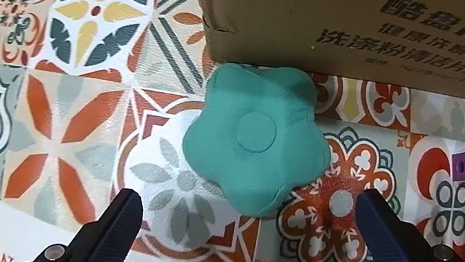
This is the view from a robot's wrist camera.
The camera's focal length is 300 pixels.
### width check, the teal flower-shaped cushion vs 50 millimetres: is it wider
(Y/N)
Y

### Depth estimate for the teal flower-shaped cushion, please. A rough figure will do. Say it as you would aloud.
one hundred forty-six millimetres

